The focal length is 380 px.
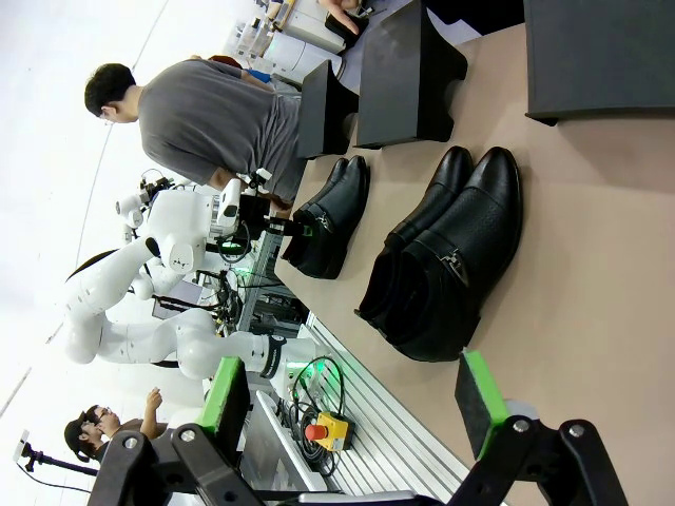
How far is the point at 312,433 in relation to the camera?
815mm

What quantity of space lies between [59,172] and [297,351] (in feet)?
9.582

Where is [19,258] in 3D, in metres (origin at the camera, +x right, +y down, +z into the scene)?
(-2.883, -0.014, 2.593)

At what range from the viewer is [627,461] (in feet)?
0.729

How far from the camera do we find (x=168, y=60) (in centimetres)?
273.0

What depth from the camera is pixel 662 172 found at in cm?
25.2

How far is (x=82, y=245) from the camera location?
283.6 cm

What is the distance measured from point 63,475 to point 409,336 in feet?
8.093

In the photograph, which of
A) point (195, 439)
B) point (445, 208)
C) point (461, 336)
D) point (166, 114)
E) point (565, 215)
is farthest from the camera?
point (166, 114)

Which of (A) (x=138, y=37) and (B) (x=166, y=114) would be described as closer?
(B) (x=166, y=114)

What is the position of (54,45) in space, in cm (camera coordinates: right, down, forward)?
(-247.1, -186.8, 226.3)

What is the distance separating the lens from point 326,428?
32.80 inches

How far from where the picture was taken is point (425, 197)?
50.2 centimetres

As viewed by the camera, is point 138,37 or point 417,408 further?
point 138,37

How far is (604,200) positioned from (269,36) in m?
3.409

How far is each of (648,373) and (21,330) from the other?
407.3 centimetres

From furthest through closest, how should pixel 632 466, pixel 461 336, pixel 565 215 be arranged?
pixel 461 336, pixel 565 215, pixel 632 466

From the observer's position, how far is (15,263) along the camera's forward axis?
101.69 inches

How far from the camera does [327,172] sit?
1001 millimetres

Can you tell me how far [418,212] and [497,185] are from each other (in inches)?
4.62

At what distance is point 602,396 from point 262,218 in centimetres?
66.1

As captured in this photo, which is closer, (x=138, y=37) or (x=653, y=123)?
(x=653, y=123)

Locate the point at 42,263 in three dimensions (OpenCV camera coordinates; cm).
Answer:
(-265.4, 2.4, 270.4)
